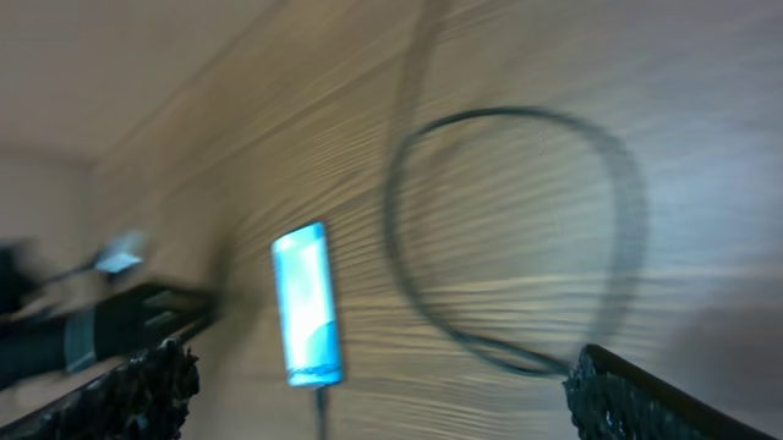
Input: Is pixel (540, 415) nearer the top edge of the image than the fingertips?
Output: No.
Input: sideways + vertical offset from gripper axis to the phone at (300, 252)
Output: Left: 3.7 inches; down: 5.2 inches.
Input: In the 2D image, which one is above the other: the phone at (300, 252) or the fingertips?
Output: The phone at (300, 252).
